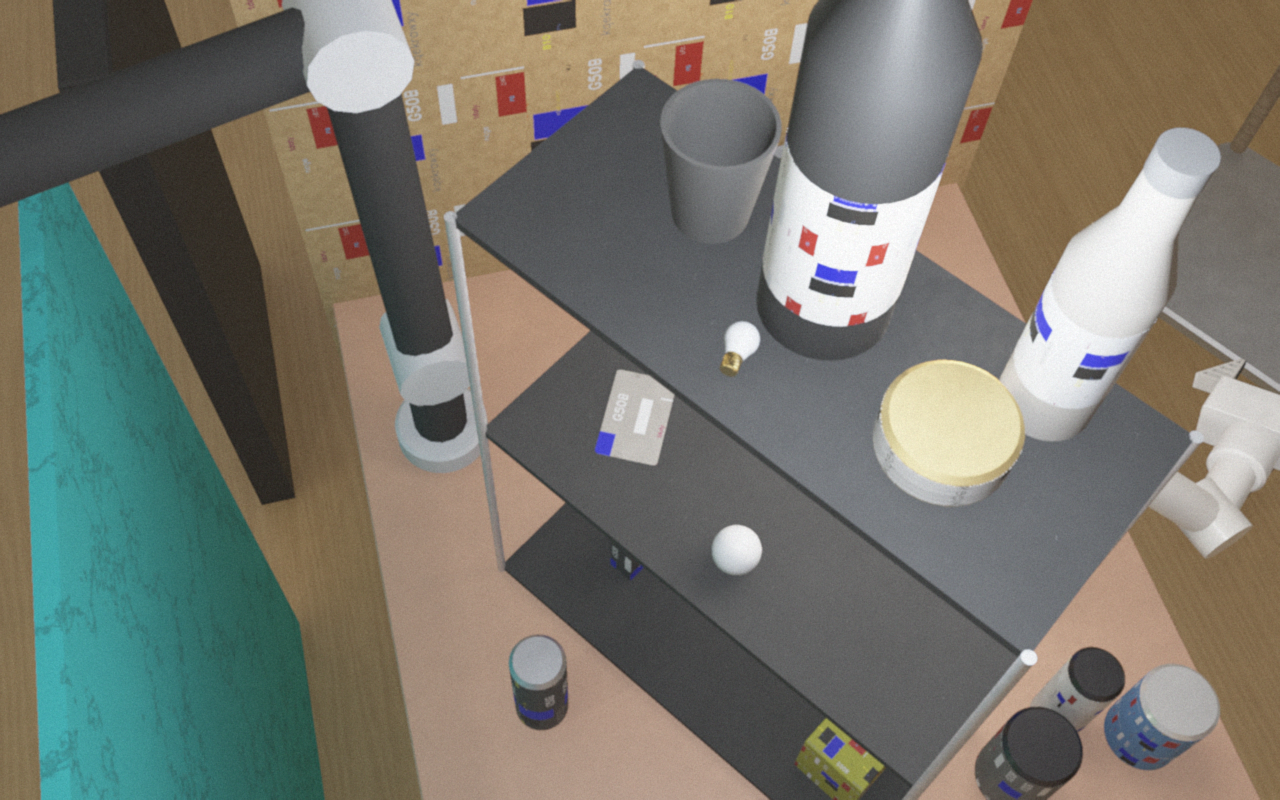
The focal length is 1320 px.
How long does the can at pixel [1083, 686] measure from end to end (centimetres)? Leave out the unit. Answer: 7.6
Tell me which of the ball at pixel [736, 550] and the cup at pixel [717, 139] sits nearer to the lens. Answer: cup
